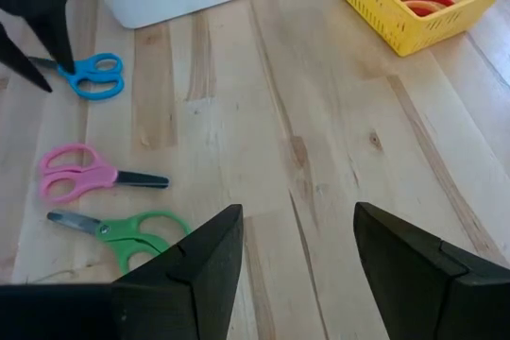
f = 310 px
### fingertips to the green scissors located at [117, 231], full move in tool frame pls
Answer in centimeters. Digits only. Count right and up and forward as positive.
(-13.4, -7.5, 11.0)

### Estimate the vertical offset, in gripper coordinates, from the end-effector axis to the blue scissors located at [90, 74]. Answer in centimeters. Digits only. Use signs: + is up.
3.5

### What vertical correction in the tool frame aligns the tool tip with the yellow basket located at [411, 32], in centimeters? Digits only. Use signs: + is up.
7.3

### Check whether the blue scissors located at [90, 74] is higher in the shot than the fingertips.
yes

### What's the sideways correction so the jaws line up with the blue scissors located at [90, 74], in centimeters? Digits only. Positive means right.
-20.4

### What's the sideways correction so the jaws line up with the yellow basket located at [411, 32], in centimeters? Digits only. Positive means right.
11.3

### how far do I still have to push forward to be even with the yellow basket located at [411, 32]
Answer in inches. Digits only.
8.3

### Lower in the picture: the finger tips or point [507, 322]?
point [507, 322]

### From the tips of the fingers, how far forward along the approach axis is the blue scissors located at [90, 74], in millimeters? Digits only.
235

